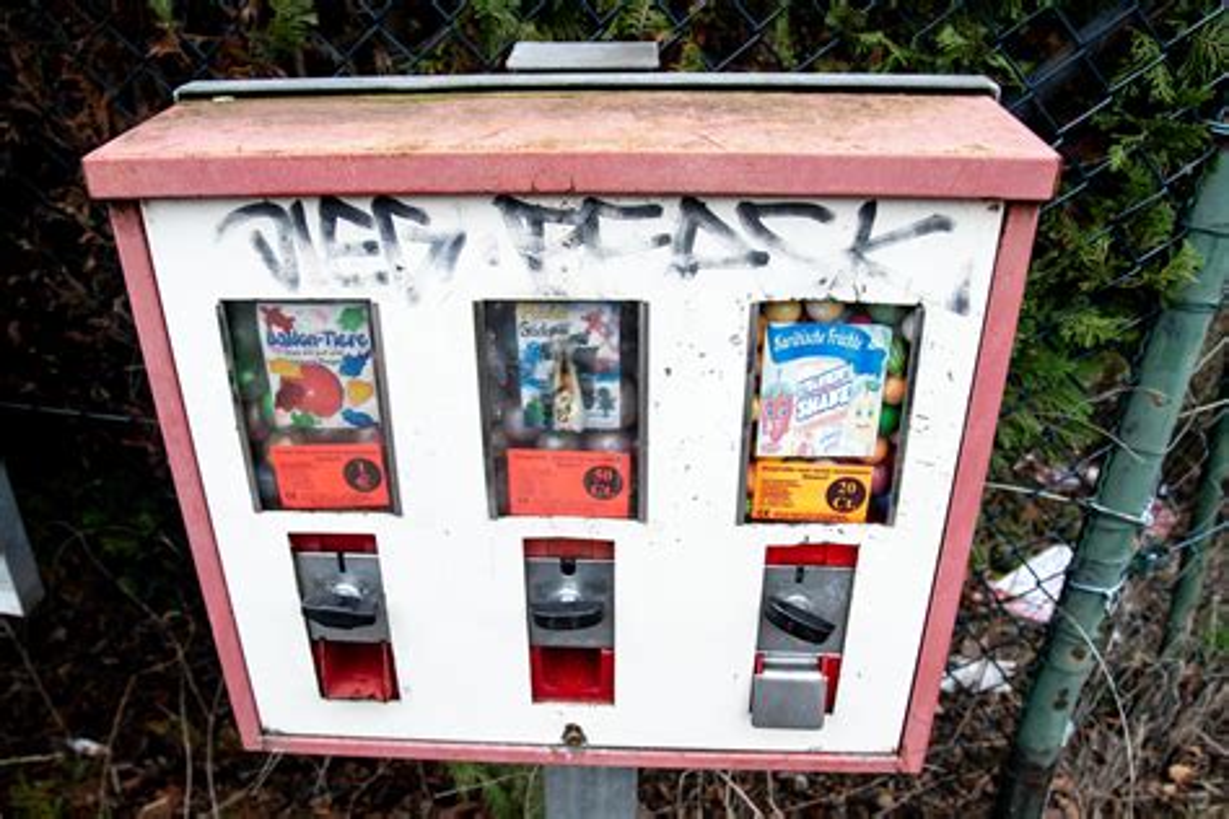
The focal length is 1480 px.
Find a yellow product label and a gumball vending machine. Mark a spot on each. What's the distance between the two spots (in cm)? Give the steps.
Yellow product label: pixel (810, 493), depth: about 95.8 cm
Gumball vending machine: pixel (584, 400), depth: about 94.6 cm
Offset in the image plane: about 15.7 cm
Depth offset = 95.8 - 94.6 = 1.2 cm
Straight-line distance = sqrt(offset in the image plane^2 + depth offset^2) = sqrt(15.7^2 + 1.2^2) = 15.7 cm
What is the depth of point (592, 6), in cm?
117.0
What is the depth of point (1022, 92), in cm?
115.8
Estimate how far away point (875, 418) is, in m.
0.935
